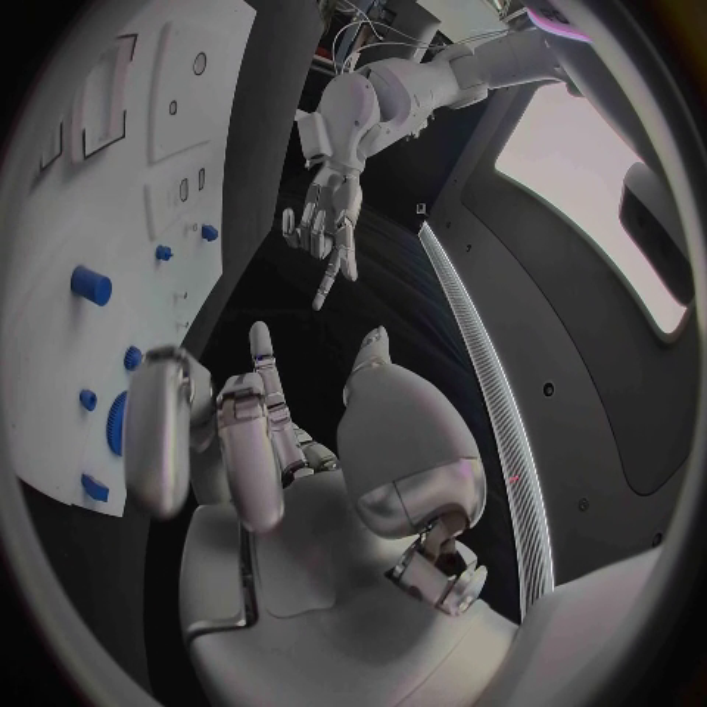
How long would a straight line from the surface at x=458, y=231 to the surface at x=442, y=312 be? A rough figure will do. Don't use digits.
=> Three feet
Which sits further from the lens, the surface at x=206, y=270 or the surface at x=413, y=310?
=> The surface at x=413, y=310
Do you think the surface at x=201, y=265 or the surface at x=458, y=231 is closer to the camera?
=> The surface at x=201, y=265
Tell me the distance from the viewpoint to the surface at x=436, y=173. A rough figure will do. Don't use digits.
=> Eight feet
Can you tell how far the surface at x=187, y=335 is from the camera? A rough figure will do. Don't use digits.
=> One foot
how far is the surface at x=201, y=265 from the surface at x=436, y=173 in real life
A rough figure will do. Don't use digits.
=> Eleven feet
What's the distance from my viewpoint to the surface at x=442, y=312? A rough figure will do. Don't use digits.
=> Six feet
